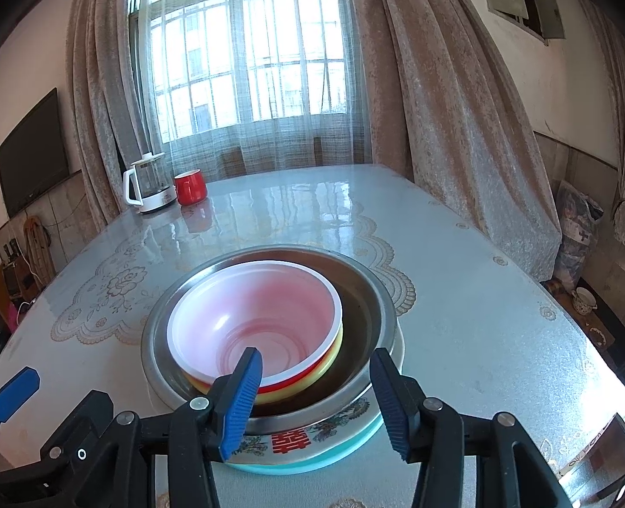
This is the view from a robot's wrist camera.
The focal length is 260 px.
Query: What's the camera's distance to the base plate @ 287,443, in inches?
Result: 4.5 inches.
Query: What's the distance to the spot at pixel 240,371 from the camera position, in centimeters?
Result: 9.3 centimeters.
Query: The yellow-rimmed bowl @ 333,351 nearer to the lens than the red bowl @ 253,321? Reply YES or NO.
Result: YES.
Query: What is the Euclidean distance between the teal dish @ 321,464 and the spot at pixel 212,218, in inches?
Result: 21.1 inches.
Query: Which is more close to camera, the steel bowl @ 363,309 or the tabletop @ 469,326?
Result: The steel bowl.
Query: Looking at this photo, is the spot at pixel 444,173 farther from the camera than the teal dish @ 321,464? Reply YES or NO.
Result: YES.
